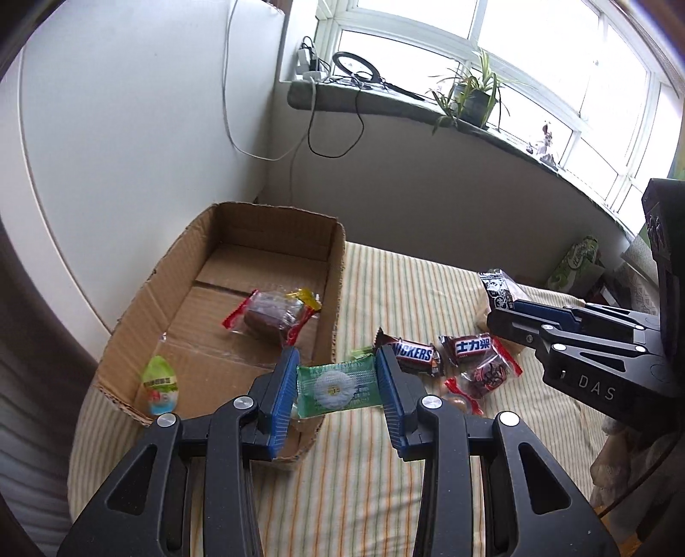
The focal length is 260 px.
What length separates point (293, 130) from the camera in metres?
0.594

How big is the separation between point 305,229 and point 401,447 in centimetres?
28.0

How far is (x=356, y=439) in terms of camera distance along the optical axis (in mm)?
192

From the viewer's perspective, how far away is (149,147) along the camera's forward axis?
0.210 metres

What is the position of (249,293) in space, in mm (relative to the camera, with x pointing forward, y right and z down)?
(277, -96, 10)

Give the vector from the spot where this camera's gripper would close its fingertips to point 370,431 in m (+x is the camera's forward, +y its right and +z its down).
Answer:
(0.069, 0.029, 0.090)

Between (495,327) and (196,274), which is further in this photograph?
(196,274)

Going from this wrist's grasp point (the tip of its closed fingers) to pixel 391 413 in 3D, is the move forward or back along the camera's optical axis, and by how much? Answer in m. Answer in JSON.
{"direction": "back", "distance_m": 0.051}

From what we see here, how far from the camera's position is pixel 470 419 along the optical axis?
0.068 meters

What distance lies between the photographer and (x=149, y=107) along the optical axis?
0.179 meters

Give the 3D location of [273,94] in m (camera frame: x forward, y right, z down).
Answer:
(0.526, -0.162, -0.483)

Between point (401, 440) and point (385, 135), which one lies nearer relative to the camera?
point (401, 440)

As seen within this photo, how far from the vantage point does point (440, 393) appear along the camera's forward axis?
23.5 centimetres

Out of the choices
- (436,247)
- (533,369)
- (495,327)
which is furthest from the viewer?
(436,247)

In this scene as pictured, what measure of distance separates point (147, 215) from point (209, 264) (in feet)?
0.337

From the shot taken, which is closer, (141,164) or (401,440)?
(401,440)

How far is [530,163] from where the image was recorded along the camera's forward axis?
55.7 cm

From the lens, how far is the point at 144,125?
18.6cm

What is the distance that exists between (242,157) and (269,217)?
0.293m

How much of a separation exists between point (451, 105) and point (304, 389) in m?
0.667

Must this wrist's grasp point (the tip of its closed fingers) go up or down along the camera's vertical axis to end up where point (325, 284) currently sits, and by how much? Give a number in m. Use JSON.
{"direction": "up", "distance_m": 0.036}

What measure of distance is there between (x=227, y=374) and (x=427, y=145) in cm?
66.8

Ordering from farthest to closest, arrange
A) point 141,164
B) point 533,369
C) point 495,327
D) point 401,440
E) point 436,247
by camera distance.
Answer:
1. point 436,247
2. point 533,369
3. point 141,164
4. point 495,327
5. point 401,440

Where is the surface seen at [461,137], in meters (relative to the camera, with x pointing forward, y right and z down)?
(0.555, 0.324, -0.385)

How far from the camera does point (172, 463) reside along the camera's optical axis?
0.047 meters

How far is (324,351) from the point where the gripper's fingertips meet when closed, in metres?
0.073

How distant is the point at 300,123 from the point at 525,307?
650 mm
